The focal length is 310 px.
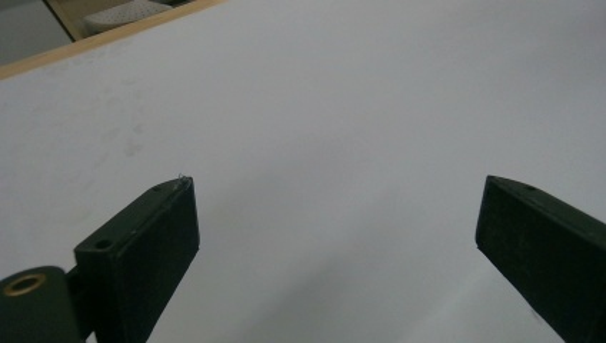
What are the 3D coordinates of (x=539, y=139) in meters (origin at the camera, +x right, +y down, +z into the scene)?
(0.146, -0.020, 0.190)

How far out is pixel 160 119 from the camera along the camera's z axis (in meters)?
0.24

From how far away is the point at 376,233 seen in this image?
0.531 feet

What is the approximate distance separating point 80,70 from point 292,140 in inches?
9.25

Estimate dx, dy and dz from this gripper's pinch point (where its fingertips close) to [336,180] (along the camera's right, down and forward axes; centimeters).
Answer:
(1.0, -0.2, 7.3)

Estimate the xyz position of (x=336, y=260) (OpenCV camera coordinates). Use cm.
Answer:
(1.7, 4.5, 15.5)

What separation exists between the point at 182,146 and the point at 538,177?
0.22 metres

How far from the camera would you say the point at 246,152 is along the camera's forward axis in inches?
8.18

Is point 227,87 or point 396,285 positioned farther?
point 227,87

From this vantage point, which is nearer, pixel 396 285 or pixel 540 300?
pixel 540 300

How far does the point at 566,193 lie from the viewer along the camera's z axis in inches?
6.54

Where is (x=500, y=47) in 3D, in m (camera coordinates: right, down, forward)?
(0.165, -0.103, 0.258)

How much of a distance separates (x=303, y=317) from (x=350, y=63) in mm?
204

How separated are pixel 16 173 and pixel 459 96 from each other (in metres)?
0.32

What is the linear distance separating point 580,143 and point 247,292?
0.21m

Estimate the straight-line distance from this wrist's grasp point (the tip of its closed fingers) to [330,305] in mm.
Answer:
61

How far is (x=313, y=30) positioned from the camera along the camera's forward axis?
0.30 m

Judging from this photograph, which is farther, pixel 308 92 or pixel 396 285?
pixel 308 92

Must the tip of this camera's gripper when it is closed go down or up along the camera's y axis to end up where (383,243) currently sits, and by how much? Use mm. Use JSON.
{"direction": "down", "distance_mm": 29}

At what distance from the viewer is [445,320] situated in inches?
5.24

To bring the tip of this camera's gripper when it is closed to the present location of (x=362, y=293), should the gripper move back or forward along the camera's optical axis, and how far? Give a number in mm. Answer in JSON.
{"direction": "forward", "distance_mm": 30}

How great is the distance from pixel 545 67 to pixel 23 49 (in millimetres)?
1428

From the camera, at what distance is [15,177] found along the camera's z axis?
21.2 cm

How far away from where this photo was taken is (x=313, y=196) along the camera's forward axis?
18.0 centimetres

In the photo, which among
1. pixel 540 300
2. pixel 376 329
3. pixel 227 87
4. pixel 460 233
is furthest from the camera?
pixel 227 87

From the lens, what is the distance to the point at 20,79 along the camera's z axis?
0.29m

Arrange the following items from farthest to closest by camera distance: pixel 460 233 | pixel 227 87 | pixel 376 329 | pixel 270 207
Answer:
pixel 227 87
pixel 270 207
pixel 460 233
pixel 376 329
